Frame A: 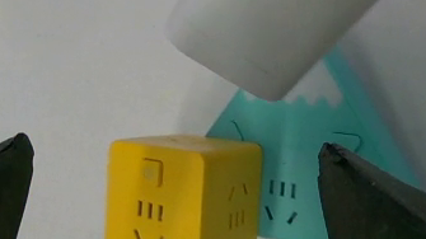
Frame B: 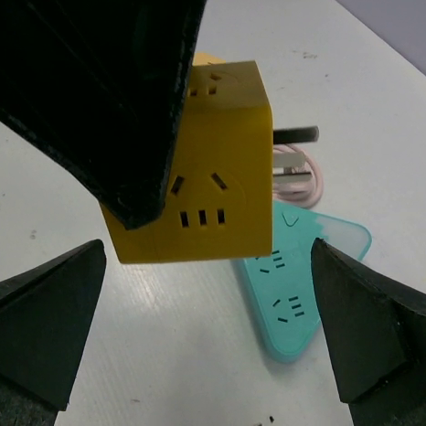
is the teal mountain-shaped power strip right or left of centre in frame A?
right
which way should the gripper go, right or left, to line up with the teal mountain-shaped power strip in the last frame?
right
